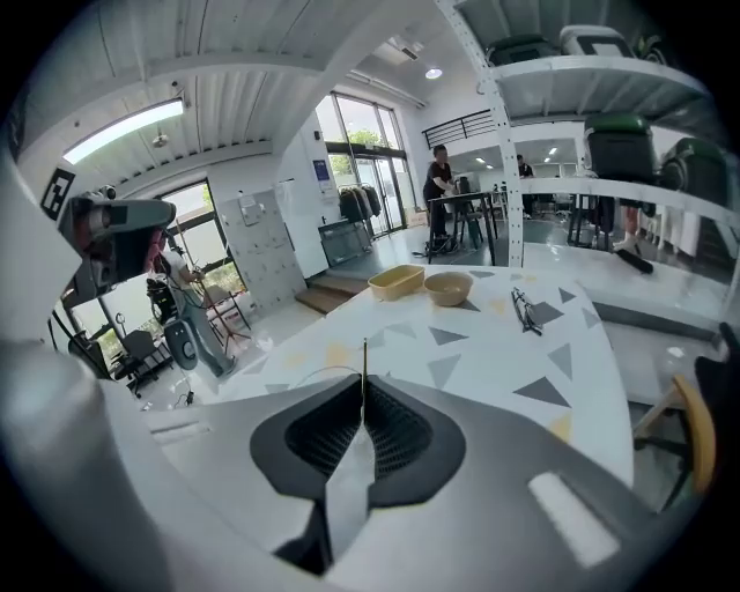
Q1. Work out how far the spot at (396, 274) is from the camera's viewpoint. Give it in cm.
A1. Maybe 58.5 cm.

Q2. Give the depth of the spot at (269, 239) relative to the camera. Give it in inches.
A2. Estimated at 94.0 in.

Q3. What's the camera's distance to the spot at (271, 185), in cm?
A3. It's 260.3 cm away.

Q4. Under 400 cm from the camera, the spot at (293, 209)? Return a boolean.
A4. true

